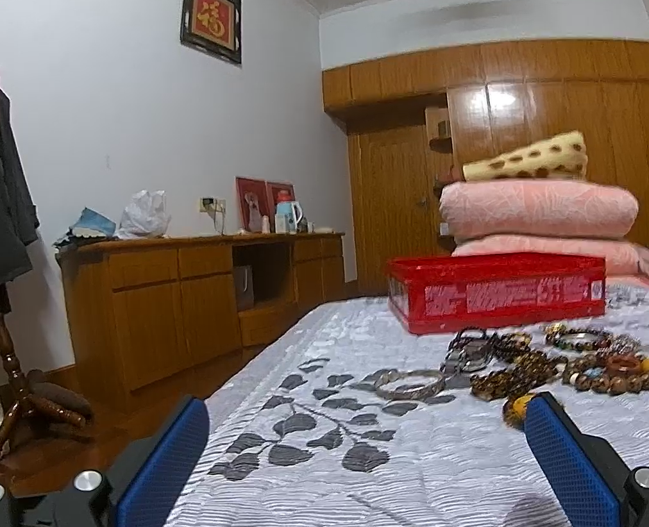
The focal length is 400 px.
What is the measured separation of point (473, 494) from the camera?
123 millimetres

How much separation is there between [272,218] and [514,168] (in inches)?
72.54

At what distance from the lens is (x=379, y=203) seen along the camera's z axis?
14.198 ft

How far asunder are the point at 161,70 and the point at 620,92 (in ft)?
12.505

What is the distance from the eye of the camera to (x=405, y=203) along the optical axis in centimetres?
416.4

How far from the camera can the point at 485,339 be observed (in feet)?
0.987

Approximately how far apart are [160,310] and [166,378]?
31.2 centimetres

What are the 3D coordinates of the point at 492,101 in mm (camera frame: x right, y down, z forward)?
(1537, -1549, 3239)

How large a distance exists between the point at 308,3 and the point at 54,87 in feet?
10.578

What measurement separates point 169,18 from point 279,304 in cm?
207.2

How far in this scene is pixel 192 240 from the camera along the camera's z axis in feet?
5.915

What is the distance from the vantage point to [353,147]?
444.1cm

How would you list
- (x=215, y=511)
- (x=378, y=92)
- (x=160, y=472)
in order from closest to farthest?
(x=160, y=472) → (x=215, y=511) → (x=378, y=92)

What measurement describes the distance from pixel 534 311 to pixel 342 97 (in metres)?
3.989

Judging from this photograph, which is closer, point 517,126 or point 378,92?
point 517,126

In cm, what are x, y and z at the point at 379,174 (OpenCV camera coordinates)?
(60.0, -99.7, 430.8)

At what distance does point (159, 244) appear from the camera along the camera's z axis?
1.629 metres

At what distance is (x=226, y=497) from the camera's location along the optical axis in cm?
13.8

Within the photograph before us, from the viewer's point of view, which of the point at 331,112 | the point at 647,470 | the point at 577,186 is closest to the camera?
the point at 647,470

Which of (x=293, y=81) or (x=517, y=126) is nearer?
(x=517, y=126)

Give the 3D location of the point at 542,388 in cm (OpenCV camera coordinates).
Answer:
(13.5, 7.8, 21.0)

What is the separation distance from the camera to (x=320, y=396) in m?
0.245

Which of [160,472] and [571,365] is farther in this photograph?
[571,365]
